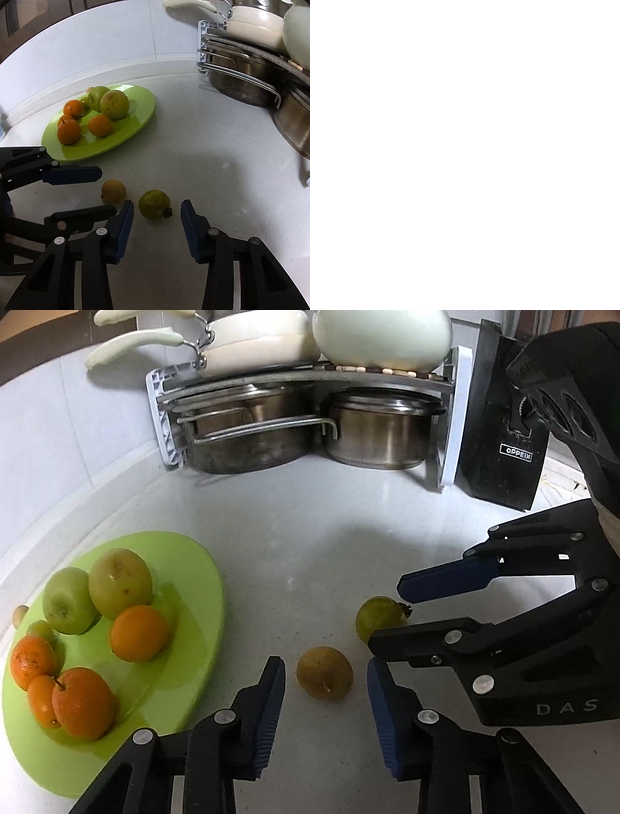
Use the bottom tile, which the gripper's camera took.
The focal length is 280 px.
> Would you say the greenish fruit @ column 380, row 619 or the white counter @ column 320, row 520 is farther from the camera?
the white counter
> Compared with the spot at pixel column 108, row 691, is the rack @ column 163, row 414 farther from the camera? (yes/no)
yes
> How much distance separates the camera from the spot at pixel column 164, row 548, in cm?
20.7 cm
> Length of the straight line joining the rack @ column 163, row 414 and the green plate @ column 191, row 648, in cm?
35.4 cm
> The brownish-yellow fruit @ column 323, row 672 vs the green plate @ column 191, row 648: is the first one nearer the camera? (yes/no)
yes
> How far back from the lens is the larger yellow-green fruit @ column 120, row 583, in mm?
146 mm
